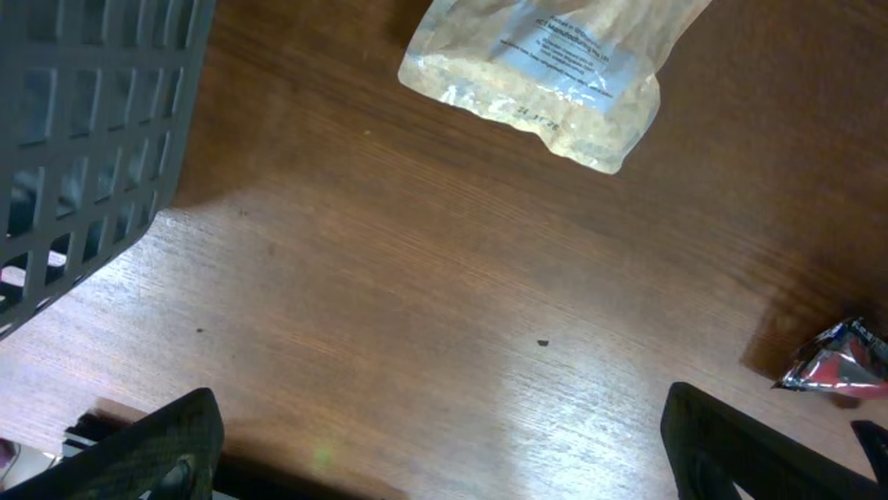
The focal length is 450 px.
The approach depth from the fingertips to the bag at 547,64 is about 0.184 meters.
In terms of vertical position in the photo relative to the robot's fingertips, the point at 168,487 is further down.
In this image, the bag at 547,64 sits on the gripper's right.
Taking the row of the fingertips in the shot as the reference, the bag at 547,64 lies above it.
